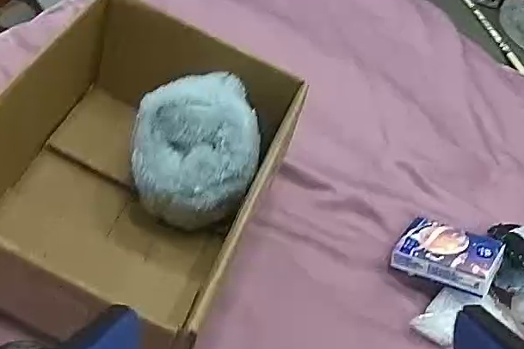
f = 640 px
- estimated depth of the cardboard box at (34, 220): 0.385m
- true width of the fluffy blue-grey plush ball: 0.077m
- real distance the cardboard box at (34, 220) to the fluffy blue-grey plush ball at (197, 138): 0.119m
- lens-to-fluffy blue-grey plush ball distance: 0.381m
